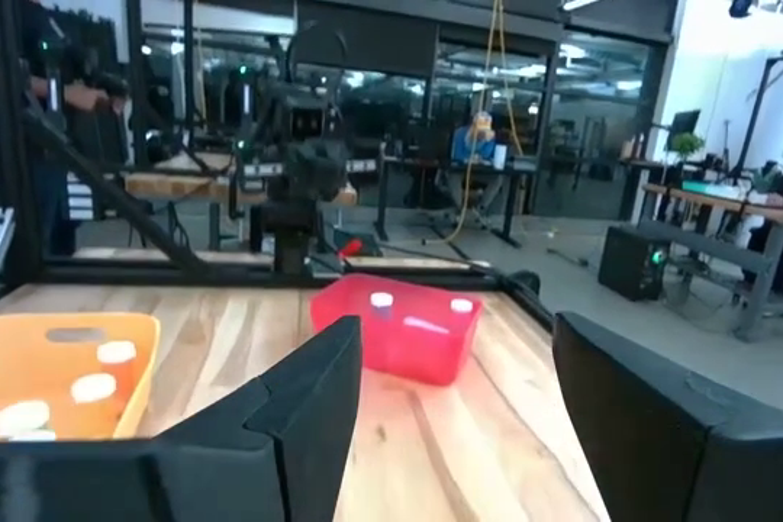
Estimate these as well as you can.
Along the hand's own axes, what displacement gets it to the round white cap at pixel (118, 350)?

26.8 cm to the left; 15.6 cm down; 24.5 cm forward.

